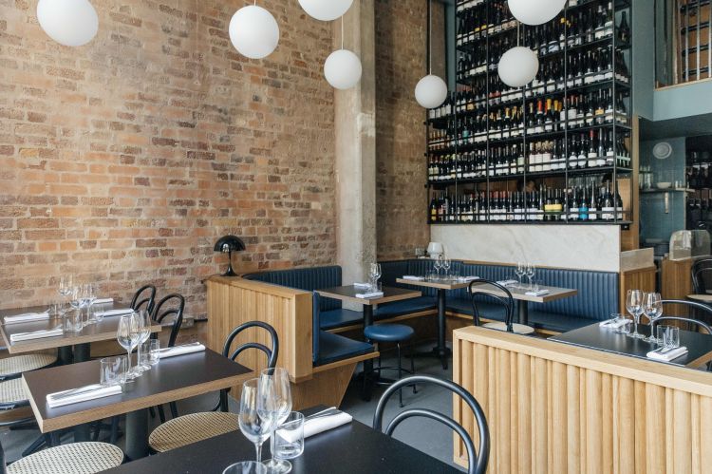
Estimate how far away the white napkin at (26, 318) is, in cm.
320.9
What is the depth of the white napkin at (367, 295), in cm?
423.8
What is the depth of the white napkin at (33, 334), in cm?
274.6
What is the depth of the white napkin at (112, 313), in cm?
343.9
